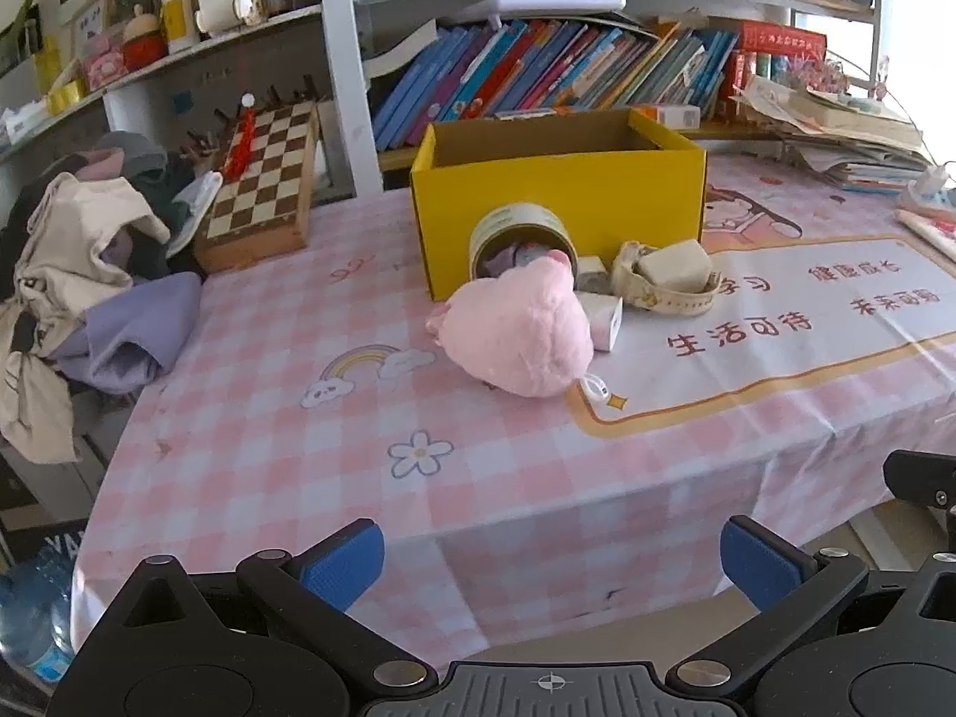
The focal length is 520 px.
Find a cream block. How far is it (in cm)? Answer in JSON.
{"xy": [678, 264], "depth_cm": 38.6}
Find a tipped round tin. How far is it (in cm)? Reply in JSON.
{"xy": [522, 240], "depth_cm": 37.7}
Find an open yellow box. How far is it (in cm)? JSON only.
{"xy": [559, 195], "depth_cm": 38.4}
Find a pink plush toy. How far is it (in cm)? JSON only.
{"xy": [518, 333], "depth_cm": 29.3}
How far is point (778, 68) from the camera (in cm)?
81.6
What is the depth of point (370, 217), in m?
0.605
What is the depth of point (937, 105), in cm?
94.9
